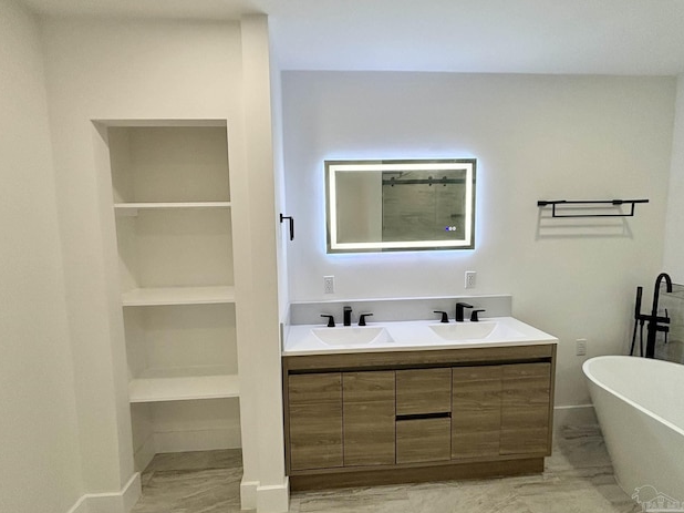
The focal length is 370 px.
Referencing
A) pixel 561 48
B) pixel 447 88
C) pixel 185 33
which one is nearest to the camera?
pixel 185 33

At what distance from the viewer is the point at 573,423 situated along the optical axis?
2.82 metres

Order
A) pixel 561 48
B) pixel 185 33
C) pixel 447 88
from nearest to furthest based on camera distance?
pixel 185 33 → pixel 561 48 → pixel 447 88

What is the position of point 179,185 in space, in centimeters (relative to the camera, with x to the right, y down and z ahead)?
(-102, -45, 230)

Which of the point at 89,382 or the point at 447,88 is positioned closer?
the point at 89,382

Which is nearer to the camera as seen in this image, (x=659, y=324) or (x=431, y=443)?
(x=431, y=443)

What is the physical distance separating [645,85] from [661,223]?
3.27 feet

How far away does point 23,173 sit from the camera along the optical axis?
164 cm

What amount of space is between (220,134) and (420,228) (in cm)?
146

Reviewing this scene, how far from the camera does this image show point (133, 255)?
7.41 ft

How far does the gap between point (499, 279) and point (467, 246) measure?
355mm

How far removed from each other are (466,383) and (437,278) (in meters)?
0.78

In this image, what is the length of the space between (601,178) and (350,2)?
2.19 metres

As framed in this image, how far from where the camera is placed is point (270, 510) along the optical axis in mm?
2011

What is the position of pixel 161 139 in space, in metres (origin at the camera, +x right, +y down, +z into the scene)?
(-1.12, -0.73, 2.27)

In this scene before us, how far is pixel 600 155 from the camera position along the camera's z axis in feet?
8.73

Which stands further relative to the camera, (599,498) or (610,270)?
(610,270)

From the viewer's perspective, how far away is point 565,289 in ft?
8.98

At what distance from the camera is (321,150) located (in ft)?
8.24

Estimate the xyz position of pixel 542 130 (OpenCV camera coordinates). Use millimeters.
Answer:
(1426, -895, 2616)

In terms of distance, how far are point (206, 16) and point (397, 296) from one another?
2.00m

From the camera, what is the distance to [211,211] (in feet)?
7.66

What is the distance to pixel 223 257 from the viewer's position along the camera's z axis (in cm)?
237
